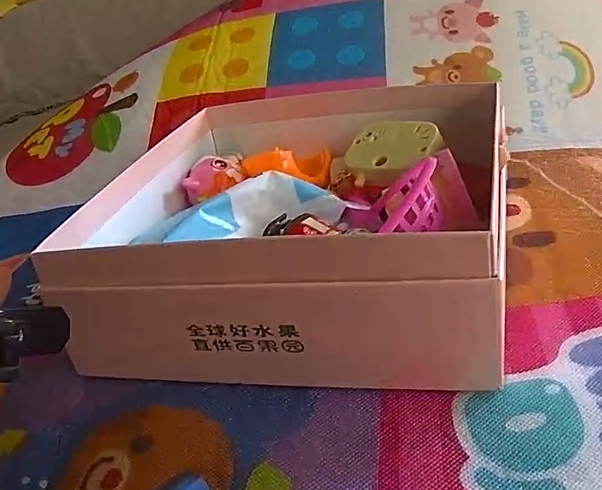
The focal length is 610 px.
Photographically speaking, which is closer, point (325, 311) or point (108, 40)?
point (325, 311)

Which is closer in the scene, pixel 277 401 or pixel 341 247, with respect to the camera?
pixel 341 247

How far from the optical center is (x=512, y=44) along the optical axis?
1.559ft

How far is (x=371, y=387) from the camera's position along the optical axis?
234 mm

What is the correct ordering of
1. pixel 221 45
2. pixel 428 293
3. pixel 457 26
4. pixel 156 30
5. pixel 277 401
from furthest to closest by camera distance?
pixel 156 30 → pixel 221 45 → pixel 457 26 → pixel 277 401 → pixel 428 293

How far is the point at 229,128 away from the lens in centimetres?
40.0

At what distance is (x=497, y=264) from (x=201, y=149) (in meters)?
0.243

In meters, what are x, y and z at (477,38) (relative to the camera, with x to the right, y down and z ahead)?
(0.141, -0.177, 0.484)

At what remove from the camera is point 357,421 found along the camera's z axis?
8.81 inches

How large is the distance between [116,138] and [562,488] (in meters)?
0.453

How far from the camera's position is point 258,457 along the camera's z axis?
8.59 inches

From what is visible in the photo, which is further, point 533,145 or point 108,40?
point 108,40

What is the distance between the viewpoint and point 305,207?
297 mm

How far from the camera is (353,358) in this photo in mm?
228

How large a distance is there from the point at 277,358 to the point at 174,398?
0.175ft

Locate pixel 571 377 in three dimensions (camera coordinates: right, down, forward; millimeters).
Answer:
(103, 50, 216)

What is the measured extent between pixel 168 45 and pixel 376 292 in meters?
0.455

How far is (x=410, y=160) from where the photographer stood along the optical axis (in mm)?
334

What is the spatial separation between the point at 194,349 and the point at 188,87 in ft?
1.090

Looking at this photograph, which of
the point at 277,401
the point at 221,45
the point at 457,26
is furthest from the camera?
the point at 221,45

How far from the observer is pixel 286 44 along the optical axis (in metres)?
0.525

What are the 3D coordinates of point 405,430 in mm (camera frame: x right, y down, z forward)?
(37, 67, 214)

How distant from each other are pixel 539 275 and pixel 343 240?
12.4 centimetres
